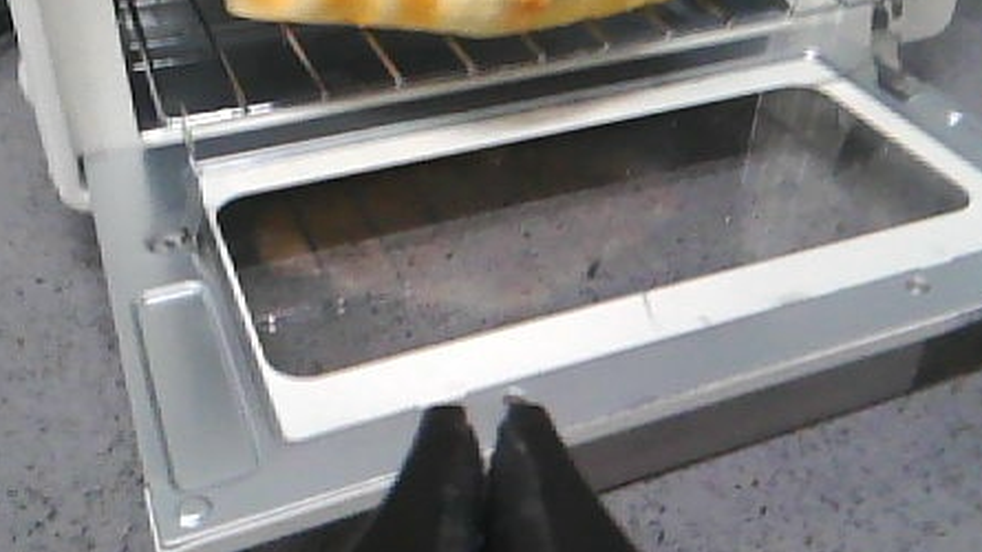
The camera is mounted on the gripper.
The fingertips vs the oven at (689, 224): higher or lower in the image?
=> Lower.
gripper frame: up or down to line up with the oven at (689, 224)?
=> Down.
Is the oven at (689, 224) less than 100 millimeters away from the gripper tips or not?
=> No.
